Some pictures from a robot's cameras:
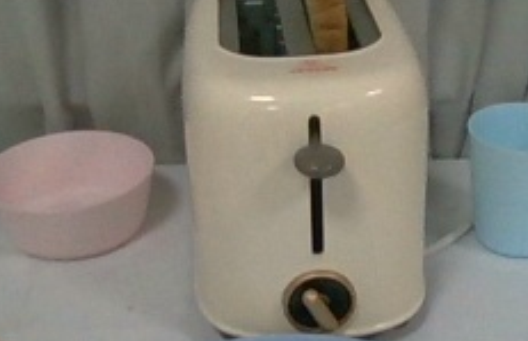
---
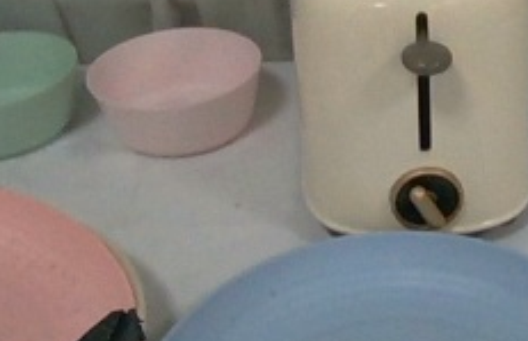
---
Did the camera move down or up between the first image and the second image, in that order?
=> Down.
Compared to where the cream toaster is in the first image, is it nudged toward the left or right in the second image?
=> Right.
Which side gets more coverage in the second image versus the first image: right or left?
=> Left.
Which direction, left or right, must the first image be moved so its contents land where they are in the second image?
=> Right.
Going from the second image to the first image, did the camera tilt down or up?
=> Up.
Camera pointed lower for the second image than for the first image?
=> Yes.
